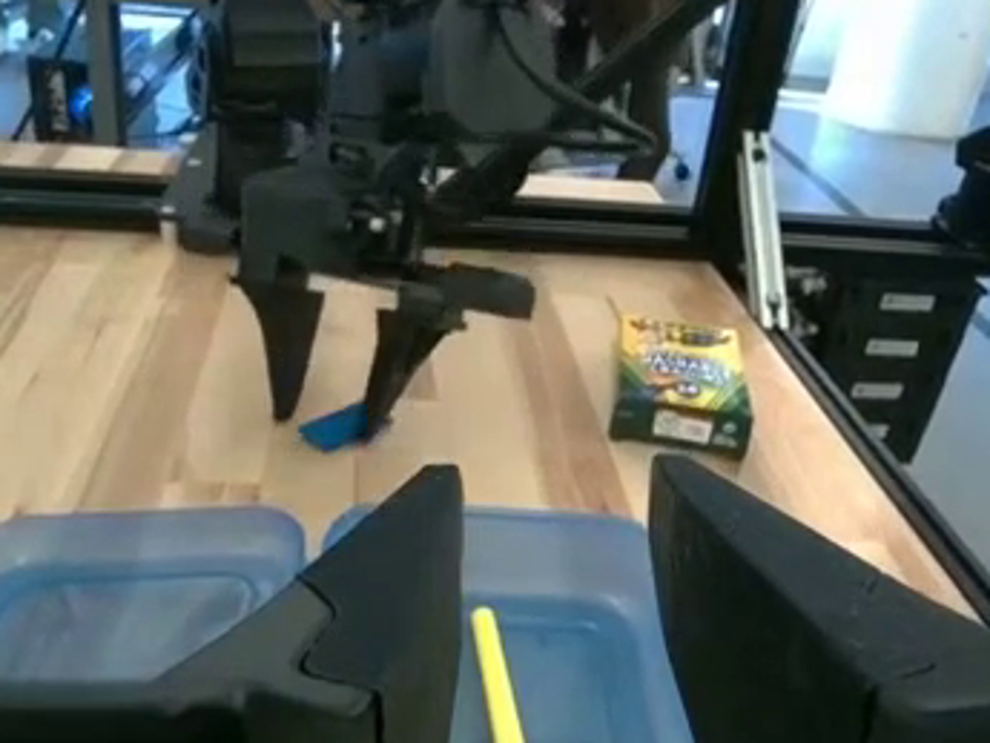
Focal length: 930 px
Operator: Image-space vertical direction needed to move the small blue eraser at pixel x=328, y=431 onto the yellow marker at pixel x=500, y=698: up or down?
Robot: down
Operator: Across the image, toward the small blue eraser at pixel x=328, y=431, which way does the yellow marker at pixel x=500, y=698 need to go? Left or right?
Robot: left
